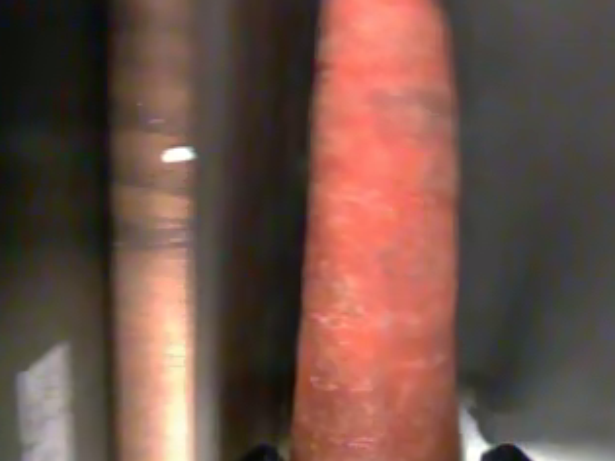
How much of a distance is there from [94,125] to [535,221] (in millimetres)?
72

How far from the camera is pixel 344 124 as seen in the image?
3.50 inches

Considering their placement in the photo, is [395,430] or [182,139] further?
[182,139]

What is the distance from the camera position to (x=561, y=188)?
0.091 metres

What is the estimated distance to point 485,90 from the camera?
91 mm

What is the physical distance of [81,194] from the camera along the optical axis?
106 millimetres

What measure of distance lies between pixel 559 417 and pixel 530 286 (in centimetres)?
2.2

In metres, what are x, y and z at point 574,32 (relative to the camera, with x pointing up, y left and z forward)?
(0.028, -0.038, 0.087)

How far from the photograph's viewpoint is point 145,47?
4.13 inches

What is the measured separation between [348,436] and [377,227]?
0.096ft

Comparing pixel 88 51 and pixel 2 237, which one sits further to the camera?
pixel 88 51

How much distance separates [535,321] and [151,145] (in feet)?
0.223

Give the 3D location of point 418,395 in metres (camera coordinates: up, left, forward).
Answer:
(-0.023, -0.016, 0.087)

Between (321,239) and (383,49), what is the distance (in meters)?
0.028

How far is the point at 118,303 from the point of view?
11.6cm

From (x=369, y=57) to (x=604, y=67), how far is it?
3.3 cm

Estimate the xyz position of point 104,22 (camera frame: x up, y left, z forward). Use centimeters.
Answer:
(3.3, 3.2, 10.7)

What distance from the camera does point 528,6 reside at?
8.8cm

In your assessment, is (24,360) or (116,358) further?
(116,358)

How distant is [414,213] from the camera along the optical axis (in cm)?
8.7

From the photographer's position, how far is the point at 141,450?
0.396 ft
